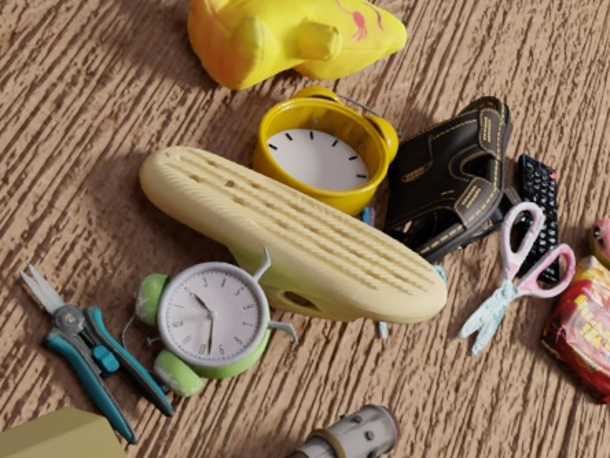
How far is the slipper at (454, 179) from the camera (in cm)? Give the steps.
Edge pixels: (495, 97), (431, 263)
True span parallel to the image plane ~ 15.9 cm
Span in pixels = sqrt((495 - 431)**2 + (263 - 97)**2) = 178 px
Focal length ~ 1260 px
Depth = focal length * true span / span in pixels = 1260 * 15.9 / 178 = 112.6 cm
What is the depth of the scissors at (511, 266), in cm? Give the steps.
Edge pixels: (457, 336), (572, 249)
True span parallel to the image plane ~ 13.2 cm
Span in pixels = sqrt((572 - 457)**2 + (336 - 249)**2) = 144 px
Depth = focal length * true span / span in pixels = 1260 * 13.2 / 144 = 115.5 cm
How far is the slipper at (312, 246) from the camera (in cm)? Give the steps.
Edge pixels: (138, 170), (442, 310)
True span parallel to the image plane ~ 26.3 cm
Span in pixels = sqrt((442 - 138)**2 + (310 - 170)**2) = 335 px
Depth = focal length * true span / span in pixels = 1260 * 26.3 / 335 = 98.9 cm
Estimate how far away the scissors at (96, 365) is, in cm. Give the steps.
Edge pixels: (26, 265), (172, 415)
True span parallel to the image plane ~ 14.8 cm
Span in pixels = sqrt((172 - 26)**2 + (415 - 265)**2) = 209 px
Depth = focal length * true span / span in pixels = 1260 * 14.8 / 209 = 89.2 cm
